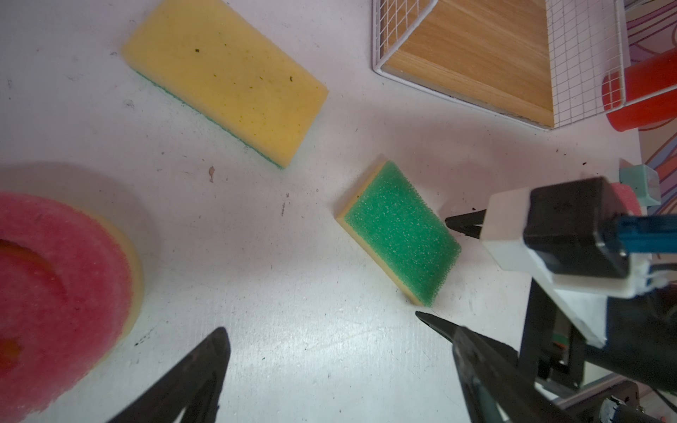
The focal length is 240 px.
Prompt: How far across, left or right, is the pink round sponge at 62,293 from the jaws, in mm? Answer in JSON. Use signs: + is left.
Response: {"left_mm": 129}

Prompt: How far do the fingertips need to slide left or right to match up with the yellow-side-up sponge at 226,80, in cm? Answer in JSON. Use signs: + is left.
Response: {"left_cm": 7.7}

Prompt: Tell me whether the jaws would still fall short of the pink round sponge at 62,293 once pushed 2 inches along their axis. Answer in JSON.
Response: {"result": false}

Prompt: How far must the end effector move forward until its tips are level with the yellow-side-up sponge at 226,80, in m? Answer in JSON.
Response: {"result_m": 0.117}

